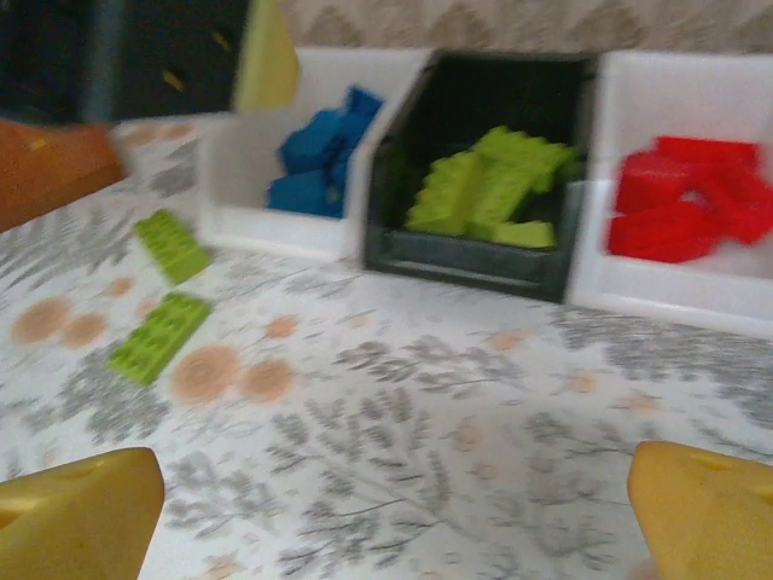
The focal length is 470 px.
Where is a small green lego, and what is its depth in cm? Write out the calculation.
Pixel: (153, 343)
Edge pixels: (124, 376), (192, 296)
Size in the image = sqrt((192 - 124)^2 + (376 - 296)^2) = 105 px
True size ≈ 6.3 cm
Depth = focal length * true size / size in the image = 470 * 6.3 / 105 = 28.2 cm
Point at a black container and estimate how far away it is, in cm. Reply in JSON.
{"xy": [468, 93], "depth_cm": 36.0}
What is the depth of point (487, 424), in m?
0.243
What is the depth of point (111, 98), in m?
0.108
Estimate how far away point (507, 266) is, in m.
0.261
